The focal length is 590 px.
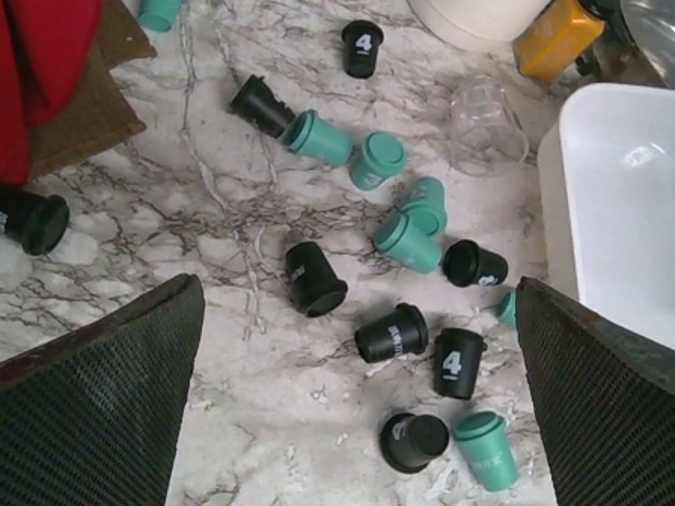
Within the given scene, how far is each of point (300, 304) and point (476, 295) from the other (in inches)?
6.03

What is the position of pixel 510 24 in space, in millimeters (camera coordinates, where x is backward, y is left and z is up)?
(-547, -166, 220)

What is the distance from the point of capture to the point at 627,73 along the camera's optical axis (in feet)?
1.908

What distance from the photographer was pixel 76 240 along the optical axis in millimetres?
360

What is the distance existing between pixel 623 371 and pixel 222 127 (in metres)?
0.381

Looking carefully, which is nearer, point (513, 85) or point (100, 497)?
point (100, 497)

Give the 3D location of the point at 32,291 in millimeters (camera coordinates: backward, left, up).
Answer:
(-340, 172, -21)

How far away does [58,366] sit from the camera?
8.9 centimetres

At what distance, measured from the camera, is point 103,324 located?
11.0 cm

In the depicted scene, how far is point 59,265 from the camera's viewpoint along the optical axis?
351 mm

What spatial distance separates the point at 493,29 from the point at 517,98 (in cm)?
7.3

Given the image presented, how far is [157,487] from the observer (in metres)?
0.122

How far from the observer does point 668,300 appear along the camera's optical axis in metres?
0.493

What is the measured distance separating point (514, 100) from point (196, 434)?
0.430 metres

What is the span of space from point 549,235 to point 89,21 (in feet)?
1.170

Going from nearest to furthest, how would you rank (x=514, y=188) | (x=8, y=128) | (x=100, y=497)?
(x=100, y=497)
(x=8, y=128)
(x=514, y=188)

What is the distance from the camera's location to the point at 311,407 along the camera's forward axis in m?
0.374

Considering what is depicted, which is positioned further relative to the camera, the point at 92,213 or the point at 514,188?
the point at 514,188

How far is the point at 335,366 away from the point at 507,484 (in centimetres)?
13.2

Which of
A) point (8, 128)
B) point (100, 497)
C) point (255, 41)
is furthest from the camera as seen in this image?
point (255, 41)

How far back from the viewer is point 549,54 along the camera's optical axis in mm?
566

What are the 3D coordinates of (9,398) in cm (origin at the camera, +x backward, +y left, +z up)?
(-7.6, 4.1, -1.8)

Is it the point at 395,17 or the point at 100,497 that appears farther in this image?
the point at 395,17
